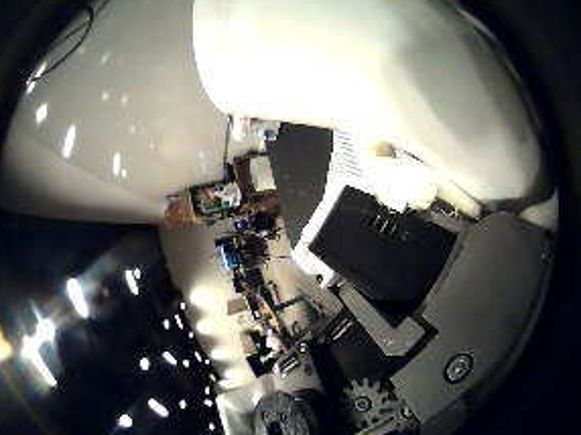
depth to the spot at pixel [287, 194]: 67cm
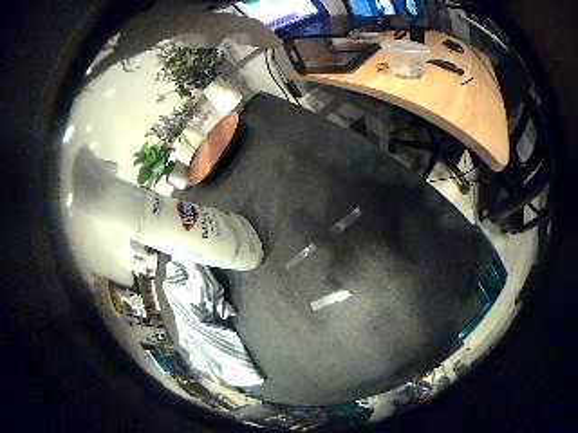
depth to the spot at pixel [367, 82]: 26cm
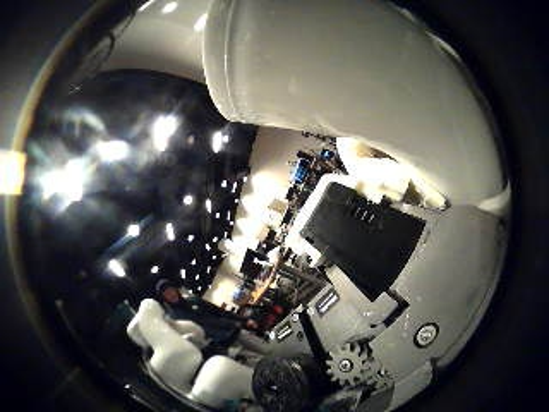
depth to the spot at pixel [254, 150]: 644cm
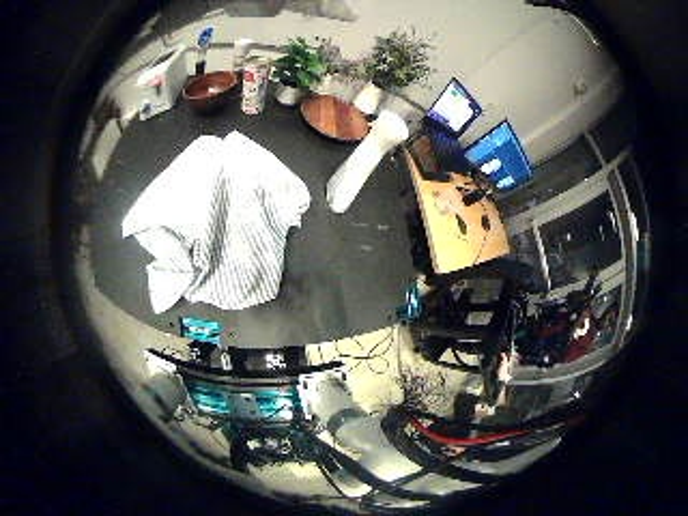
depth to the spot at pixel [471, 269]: 77cm
